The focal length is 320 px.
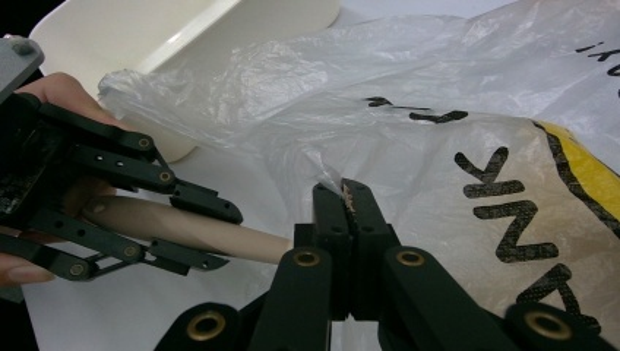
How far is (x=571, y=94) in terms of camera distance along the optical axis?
23.2 centimetres

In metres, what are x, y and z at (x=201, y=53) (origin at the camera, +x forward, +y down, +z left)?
(0.253, -0.098, 0.087)

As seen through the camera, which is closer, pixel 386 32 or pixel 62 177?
pixel 62 177

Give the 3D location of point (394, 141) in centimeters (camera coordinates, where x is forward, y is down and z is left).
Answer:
(25.3, -2.7, -6.7)

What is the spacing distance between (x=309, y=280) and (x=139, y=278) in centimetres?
24.6

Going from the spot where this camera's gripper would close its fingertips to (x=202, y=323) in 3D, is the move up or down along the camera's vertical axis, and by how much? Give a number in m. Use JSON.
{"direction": "down", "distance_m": 0.020}

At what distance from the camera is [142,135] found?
182 mm

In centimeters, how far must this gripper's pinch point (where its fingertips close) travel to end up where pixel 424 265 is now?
4.9

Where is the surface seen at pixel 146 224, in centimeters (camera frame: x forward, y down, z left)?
(18.2, 2.8, 9.3)

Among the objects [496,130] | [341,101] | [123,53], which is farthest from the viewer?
[123,53]

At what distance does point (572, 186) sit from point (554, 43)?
0.406ft

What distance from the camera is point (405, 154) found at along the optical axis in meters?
0.245

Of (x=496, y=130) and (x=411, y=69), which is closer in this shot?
(x=496, y=130)

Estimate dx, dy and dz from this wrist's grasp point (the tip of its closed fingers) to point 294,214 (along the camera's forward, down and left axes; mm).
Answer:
(134, 24, 20)

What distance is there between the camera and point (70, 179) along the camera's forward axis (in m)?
0.171

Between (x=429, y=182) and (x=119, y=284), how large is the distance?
0.259 m

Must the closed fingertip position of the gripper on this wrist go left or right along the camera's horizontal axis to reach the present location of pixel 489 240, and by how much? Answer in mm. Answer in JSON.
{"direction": "right", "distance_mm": 103}

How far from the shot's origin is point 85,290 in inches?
10.43

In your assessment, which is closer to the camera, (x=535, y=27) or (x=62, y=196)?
(x=62, y=196)

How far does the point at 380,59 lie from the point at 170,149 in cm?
21.6

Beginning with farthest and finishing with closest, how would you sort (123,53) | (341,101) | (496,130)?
(123,53) → (341,101) → (496,130)

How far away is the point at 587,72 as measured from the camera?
23.1cm

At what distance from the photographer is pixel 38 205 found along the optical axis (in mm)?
155

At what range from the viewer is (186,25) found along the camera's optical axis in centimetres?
42.3

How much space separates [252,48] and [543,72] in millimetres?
239

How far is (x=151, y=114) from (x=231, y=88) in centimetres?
7.1

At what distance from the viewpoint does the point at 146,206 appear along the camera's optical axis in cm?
18.6
